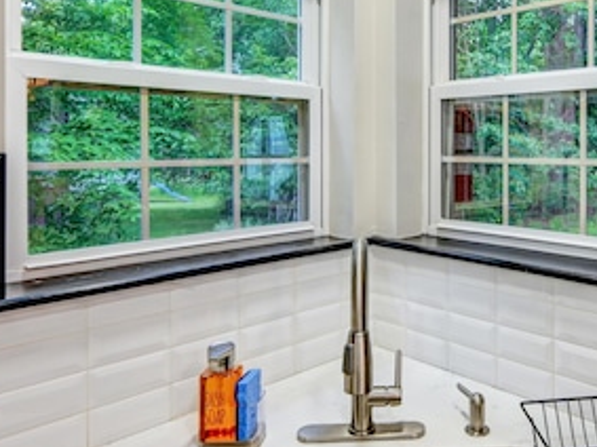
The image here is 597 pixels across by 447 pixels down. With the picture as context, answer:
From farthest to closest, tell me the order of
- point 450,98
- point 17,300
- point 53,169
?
point 450,98 > point 53,169 > point 17,300

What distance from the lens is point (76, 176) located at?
149 cm

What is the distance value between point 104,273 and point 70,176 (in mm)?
238

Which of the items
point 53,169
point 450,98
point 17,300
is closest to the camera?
point 17,300

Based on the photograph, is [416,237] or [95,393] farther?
[416,237]

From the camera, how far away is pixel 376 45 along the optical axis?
67.5 inches

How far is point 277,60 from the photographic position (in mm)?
1760

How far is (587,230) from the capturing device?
1.39 metres

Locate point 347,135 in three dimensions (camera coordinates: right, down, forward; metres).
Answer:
(0.15, -0.27, 1.75)

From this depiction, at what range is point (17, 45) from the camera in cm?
138

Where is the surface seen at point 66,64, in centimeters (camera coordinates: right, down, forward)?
(-49, -36, 140)

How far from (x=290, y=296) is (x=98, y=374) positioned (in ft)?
1.55

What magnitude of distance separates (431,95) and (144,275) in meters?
0.97

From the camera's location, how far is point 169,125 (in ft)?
5.22

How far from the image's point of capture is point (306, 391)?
1.54 metres

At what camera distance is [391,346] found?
5.59 ft

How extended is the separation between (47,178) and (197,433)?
65 cm

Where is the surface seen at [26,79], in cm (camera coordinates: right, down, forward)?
(-56, -32, 138)

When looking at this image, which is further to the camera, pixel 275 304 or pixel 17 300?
pixel 275 304

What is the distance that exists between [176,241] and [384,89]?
726 millimetres

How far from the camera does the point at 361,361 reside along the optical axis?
128 centimetres

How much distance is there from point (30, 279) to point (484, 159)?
116 cm

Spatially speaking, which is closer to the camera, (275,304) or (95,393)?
(95,393)
